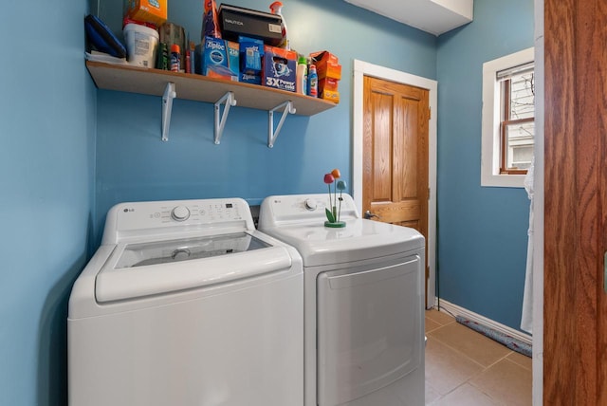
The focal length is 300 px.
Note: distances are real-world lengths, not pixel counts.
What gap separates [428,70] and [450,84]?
0.78ft

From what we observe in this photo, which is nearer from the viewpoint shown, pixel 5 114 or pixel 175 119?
pixel 5 114

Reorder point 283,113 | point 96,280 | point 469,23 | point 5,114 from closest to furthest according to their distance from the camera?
point 5,114 < point 96,280 < point 283,113 < point 469,23

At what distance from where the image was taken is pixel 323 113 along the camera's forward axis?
2.17 metres

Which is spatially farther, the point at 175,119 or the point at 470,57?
the point at 470,57

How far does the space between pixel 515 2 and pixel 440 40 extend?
640 mm

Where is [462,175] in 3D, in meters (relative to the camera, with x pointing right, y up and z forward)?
(1.40, 0.25, 2.65)

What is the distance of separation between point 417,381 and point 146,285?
52.4 inches

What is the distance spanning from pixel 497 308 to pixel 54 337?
2795 millimetres

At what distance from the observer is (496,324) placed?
2418 mm

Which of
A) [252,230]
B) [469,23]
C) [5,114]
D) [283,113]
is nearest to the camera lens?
[5,114]

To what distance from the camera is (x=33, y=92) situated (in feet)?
2.25

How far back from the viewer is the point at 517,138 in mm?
2369

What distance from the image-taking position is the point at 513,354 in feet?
7.06

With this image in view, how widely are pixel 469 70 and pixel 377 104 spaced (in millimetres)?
884

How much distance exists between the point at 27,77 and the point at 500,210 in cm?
278

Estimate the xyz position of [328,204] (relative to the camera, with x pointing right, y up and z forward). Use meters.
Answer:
(0.16, -0.01, 1.92)

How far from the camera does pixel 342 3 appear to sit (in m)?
2.26

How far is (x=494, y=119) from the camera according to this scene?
7.89 ft

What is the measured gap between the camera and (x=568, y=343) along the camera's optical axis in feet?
1.82

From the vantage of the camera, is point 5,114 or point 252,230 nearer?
point 5,114

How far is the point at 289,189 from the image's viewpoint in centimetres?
204

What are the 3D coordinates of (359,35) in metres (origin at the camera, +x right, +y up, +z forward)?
(0.44, 1.31, 2.35)
